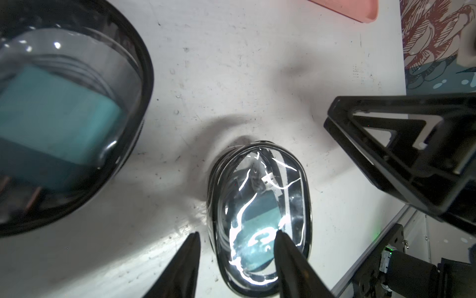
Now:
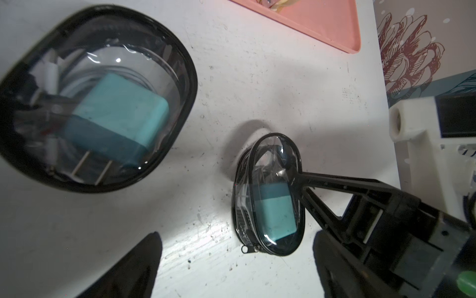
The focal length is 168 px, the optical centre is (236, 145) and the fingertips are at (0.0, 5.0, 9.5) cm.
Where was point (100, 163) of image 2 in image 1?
[24, 191]
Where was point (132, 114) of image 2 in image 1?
[59, 123]
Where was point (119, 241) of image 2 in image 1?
[78, 265]
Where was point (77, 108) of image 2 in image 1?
out of view
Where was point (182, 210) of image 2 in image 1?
[155, 224]
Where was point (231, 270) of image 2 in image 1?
[217, 281]
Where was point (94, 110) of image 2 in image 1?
[3, 121]
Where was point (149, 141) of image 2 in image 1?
[87, 158]
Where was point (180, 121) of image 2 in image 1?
[131, 127]
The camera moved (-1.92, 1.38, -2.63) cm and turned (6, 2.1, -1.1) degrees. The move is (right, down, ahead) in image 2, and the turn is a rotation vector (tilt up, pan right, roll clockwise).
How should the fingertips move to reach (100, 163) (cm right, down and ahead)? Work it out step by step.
Match in image 1: (24, 191)
Lens distortion: small
Without the rotation = (24, 191) rotated by (-6, -2.1, 1.1) degrees = (-2, 209)
Shift in x = -2 - 100 = -102 px
Pixels from centre = -2 - 236 = -238 px
Depth = (focal length * move right - pixels from centre * move ahead) / shift = (168 * (-1.92) - (-238) * (-2.63)) / (-102) = (-322.56 - 625.94) / (-102) = -948.5 / (-102) = 9.3 cm
Right of the camera = (x - centre x) * depth / focal length = (100 - 236) * 9.3 / 168 = -7.5 cm
Down from the camera = (y - centre y) * depth / focal length = (163 - 145) * 9.3 / 168 = 1.0 cm
From the fingertips = (right, down, depth) - fingertips = (-7.5, 1.0, 9.3) - (0.0, 5.0, 9.5) = (-7.5, -4.0, -0.2) cm
Would the fingertips close on that exact spot? no
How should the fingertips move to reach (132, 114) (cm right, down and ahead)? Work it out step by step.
Match in image 1: (59, 123)
Lens distortion: small
Without the rotation = (59, 123) rotated by (-6, -2.1, 1.1) degrees = (48, 137)
Shift in x = 48 - 132 = -84 px
Pixels from centre = 48 - 236 = -188 px
Depth = (focal length * move right - pixels from centre * move ahead) / shift = (168 * (-1.92) - (-188) * (-2.63)) / (-84) = (-322.56 - 494.44) / (-84) = -817 / (-84) = 9.7 cm
Right of the camera = (x - centre x) * depth / focal length = (132 - 236) * 9.7 / 168 = -6.0 cm
Down from the camera = (y - centre y) * depth / focal length = (114 - 145) * 9.7 / 168 = -1.8 cm
From the fingertips = (right, down, depth) - fingertips = (-6.0, -1.8, 9.7) - (0.0, 5.0, 9.5) = (-6.0, -6.8, 0.2) cm
Would the fingertips close on that exact spot? no
